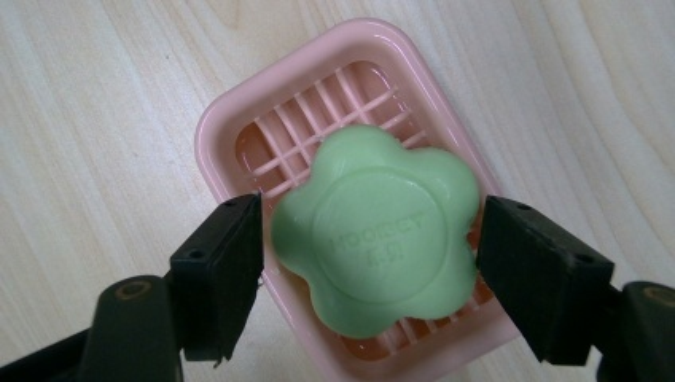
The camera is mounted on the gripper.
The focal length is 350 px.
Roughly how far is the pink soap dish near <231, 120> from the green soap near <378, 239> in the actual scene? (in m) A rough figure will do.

0.06 meters.

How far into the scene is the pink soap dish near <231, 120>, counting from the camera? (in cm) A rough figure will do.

12 centimeters.

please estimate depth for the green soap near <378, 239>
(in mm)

95 millimeters.

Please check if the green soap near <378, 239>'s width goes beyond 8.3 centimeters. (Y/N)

N.

